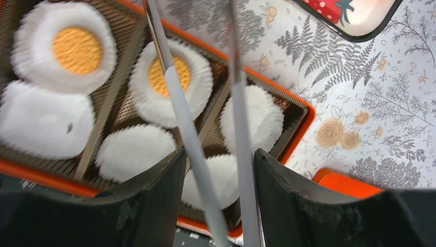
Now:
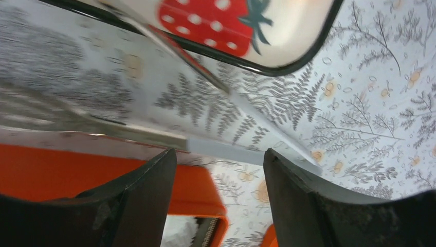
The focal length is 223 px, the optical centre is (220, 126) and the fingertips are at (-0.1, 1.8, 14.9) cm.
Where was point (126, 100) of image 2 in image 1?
[261, 34]
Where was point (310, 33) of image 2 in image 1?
[377, 19]
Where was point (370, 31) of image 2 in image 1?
[416, 29]
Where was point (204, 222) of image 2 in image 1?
[288, 129]
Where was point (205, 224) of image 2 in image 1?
[287, 131]
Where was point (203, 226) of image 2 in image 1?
[288, 131]
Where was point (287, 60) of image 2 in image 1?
[360, 33]
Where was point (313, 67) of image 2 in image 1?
[374, 44]
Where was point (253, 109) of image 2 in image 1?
[330, 64]
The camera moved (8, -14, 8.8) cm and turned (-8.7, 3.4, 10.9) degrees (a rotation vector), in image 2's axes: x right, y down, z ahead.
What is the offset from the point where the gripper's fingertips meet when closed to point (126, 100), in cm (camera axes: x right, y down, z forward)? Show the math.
Same point in image 1: (261, 34)
Lens distortion: small
With the camera's turn undone = (261, 34) rotated by (8.7, -3.4, -10.9) degrees = (228, -13)
Parallax in y = -13 - 100 = -113 px
Pixels from centre = -13 - 126 = -139 px
Depth = (focal length * move down - pixels from centre * move ahead) / parallax = (223 * (-14) - (-139) * 8.8) / (-113) = (-3122 - (-1223.2)) / (-113) = -1898.8 / (-113) = 16.8 cm
Right of the camera = (x - centre x) * depth / focal length = (126 - 220) * 16.8 / 223 = -7.1 cm
Down from the camera = (y - centre y) * depth / focal length = (100 - 126) * 16.8 / 223 = -2.0 cm
Offset = (right, down, depth) - fingertips = (-7.1, -2.0, 16.8) - (-0.1, 1.8, 14.9) = (-7.0, -3.8, 1.9) cm
Would closing now pinch that exact spot? no
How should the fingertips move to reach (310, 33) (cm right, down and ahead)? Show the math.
Same point in image 1: (377, 19)
Lens distortion: small
With the camera's turn undone = (377, 19) rotated by (8.7, -3.4, -10.9) degrees = (345, -50)
Parallax in y = -50 - 33 = -83 px
Pixels from centre = -50 - 126 = -176 px
Depth = (focal length * move down - pixels from centre * move ahead) / parallax = (223 * (-14) - (-176) * 8.8) / (-83) = (-3122 - (-1548.8)) / (-83) = -1573.2 / (-83) = 19.0 cm
Right of the camera = (x - centre x) * depth / focal length = (310 - 220) * 19.0 / 223 = 7.7 cm
Down from the camera = (y - centre y) * depth / focal length = (33 - 126) * 19.0 / 223 = -7.9 cm
Offset = (right, down, depth) - fingertips = (7.7, -7.9, 19.0) - (-0.1, 1.8, 14.9) = (7.8, -9.7, 4.1) cm
Would closing now pinch that exact spot? no
